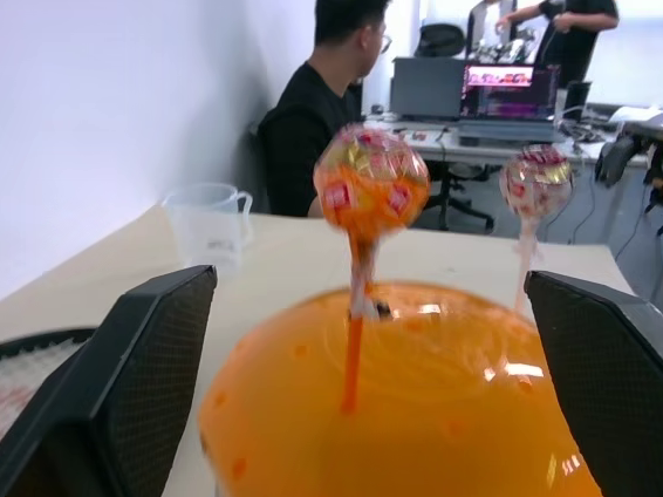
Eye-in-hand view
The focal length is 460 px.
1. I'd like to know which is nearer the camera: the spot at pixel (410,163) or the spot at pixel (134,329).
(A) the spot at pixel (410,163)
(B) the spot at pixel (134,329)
B
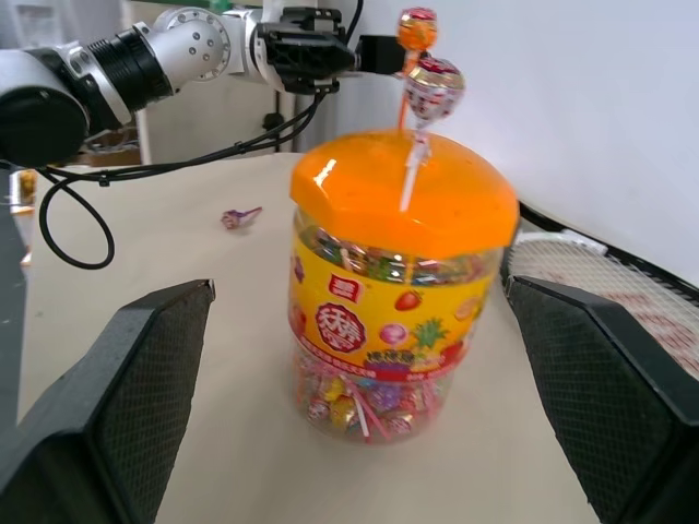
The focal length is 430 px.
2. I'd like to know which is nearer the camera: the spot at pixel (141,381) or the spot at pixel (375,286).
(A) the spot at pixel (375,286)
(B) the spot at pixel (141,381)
B
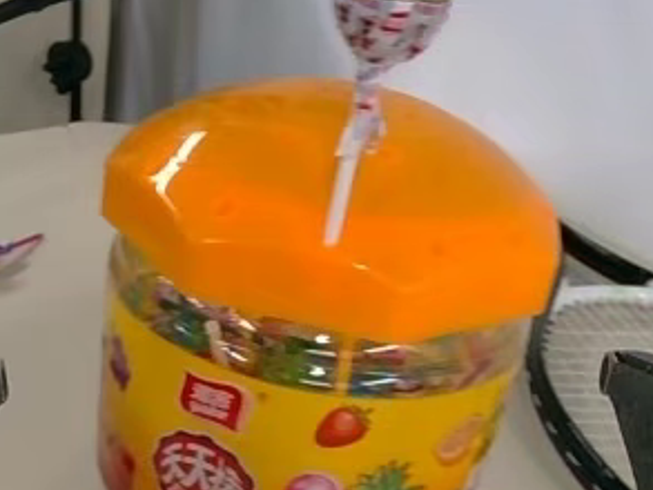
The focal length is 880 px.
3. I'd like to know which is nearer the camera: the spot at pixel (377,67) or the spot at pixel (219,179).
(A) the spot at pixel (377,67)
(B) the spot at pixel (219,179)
A
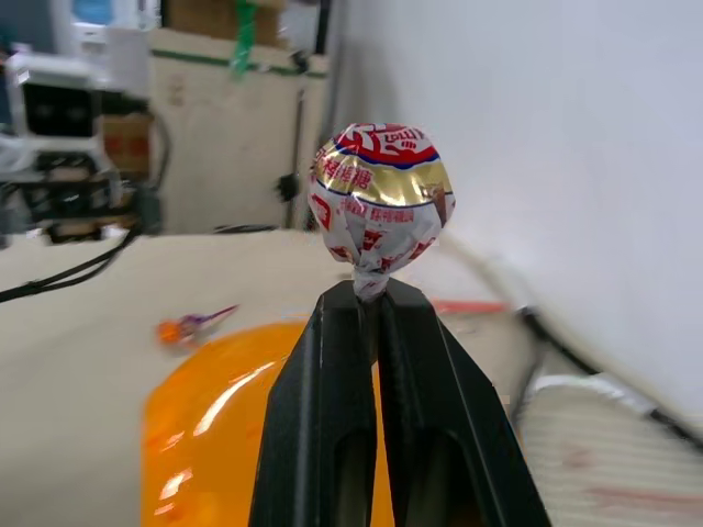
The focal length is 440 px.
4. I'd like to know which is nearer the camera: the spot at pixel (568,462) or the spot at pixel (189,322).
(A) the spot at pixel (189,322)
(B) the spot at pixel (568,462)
B
